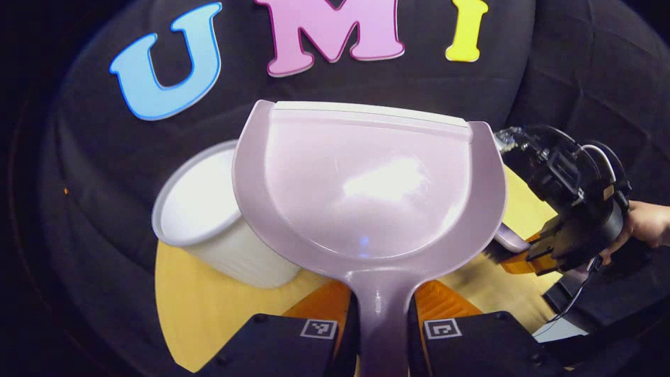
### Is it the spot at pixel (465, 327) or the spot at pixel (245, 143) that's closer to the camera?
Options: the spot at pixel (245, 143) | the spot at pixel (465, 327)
the spot at pixel (465, 327)

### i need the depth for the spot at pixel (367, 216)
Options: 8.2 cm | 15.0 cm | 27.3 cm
15.0 cm

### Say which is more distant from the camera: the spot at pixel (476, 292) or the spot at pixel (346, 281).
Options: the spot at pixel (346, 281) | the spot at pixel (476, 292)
the spot at pixel (476, 292)

